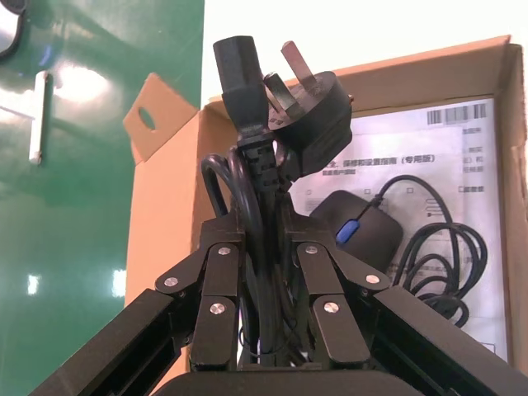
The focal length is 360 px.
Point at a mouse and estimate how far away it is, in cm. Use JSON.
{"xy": [366, 231], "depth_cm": 23.1}
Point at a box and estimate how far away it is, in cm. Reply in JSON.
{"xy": [469, 72], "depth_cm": 19.4}
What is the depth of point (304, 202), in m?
0.267
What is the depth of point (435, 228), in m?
0.215
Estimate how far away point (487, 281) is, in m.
0.204
